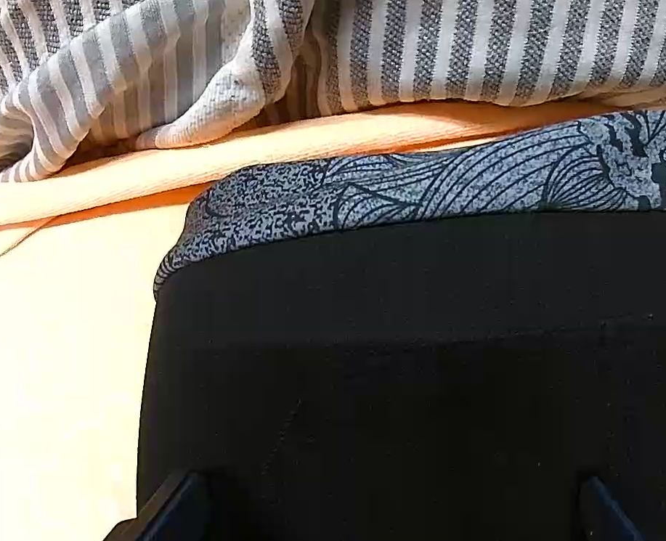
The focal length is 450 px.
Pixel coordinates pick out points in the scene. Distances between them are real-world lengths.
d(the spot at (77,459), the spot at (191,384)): 0.09 m
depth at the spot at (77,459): 0.16 m
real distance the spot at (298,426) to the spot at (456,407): 0.04 m
